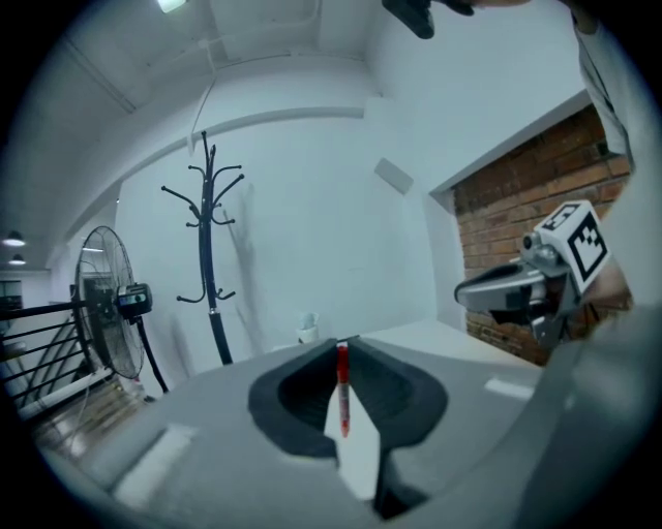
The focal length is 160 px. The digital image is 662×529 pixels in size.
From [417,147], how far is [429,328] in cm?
91.6

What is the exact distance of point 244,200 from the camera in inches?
29.57

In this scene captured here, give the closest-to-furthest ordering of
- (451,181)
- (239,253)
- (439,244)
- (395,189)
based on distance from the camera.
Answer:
(451,181)
(439,244)
(239,253)
(395,189)

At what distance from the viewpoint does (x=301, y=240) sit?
77.6 centimetres

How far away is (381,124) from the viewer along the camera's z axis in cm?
79.3

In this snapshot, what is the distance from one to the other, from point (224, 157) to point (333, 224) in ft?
2.672

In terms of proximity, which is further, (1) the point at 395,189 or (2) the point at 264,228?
(1) the point at 395,189

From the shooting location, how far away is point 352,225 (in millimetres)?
802

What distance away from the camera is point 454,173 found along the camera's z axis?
50.2cm

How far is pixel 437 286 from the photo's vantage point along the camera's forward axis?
68.3 centimetres

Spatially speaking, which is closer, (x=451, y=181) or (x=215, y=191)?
(x=451, y=181)

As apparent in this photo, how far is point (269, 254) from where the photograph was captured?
76.0 cm

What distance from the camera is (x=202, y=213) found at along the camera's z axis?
518 mm

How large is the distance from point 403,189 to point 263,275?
901mm

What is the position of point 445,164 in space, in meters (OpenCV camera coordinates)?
(0.489, -0.437, 0.535)

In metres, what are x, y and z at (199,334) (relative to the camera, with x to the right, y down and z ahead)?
(-0.800, 0.421, 0.707)

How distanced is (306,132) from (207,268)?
93.2 cm
